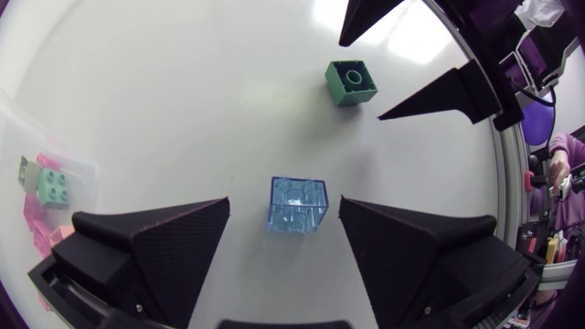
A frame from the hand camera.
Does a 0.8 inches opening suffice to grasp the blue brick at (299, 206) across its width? no
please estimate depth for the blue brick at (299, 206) approx. 11.2 centimetres
